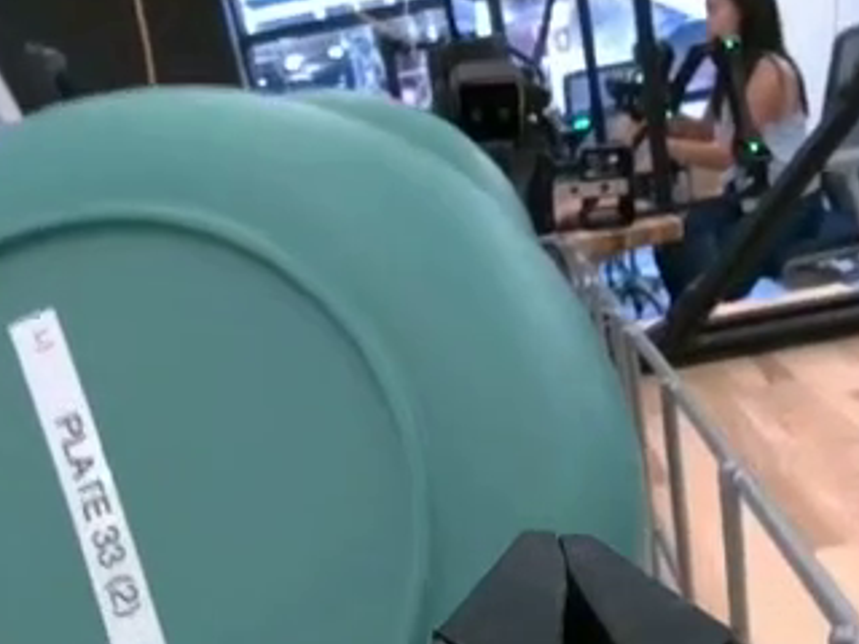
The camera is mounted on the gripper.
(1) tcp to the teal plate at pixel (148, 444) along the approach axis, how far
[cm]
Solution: Estimated 8.5 centimetres.
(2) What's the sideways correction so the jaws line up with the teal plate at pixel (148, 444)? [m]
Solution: My estimate is 0.084 metres left.
